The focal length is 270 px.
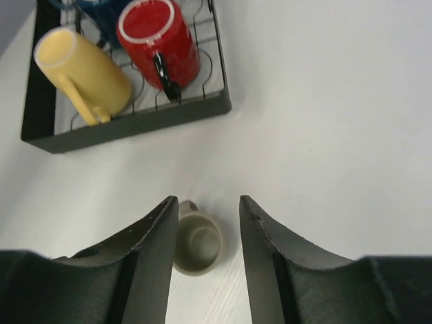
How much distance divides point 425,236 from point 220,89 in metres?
0.30

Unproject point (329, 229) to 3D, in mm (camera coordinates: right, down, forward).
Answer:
(130, 78, 310)

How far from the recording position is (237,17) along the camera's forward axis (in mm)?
429

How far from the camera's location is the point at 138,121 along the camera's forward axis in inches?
13.61

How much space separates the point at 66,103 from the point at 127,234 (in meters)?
0.42

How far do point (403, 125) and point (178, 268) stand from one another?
1.023 feet

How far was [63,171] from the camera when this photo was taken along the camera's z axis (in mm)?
415

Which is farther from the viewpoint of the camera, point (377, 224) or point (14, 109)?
point (14, 109)

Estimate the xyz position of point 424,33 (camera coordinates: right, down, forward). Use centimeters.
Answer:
(27.3, -16.8, 35.2)

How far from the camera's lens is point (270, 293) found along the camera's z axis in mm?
71

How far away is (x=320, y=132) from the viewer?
0.34 metres

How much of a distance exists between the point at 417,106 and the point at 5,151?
622 millimetres

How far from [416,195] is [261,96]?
8.72 inches

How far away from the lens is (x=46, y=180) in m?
0.42

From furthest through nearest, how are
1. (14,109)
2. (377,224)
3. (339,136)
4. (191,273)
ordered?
(14,109) → (339,136) → (377,224) → (191,273)

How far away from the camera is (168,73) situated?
0.34m

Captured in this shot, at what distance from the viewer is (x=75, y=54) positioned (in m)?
0.31

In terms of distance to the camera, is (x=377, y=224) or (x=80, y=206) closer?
(x=377, y=224)

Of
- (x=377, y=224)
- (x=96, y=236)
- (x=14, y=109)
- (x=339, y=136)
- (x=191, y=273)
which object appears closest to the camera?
(x=191, y=273)

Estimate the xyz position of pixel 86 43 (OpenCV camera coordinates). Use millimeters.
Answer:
(-155, -143, 321)

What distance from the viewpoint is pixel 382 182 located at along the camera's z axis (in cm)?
31.2

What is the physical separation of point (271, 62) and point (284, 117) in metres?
0.09

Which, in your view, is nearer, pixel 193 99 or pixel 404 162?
pixel 404 162
